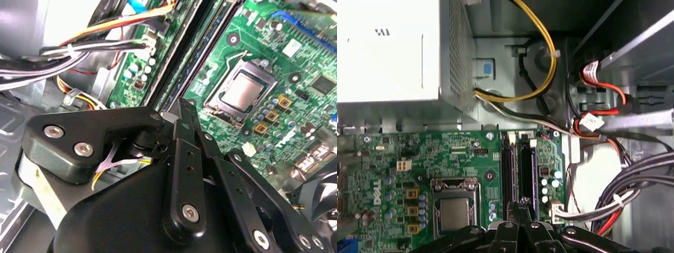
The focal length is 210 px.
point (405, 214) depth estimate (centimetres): 22.3
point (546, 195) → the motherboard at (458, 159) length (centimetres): 10.2
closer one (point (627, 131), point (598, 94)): point (627, 131)
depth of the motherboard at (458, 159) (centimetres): 22.8
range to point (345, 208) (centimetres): 22.1
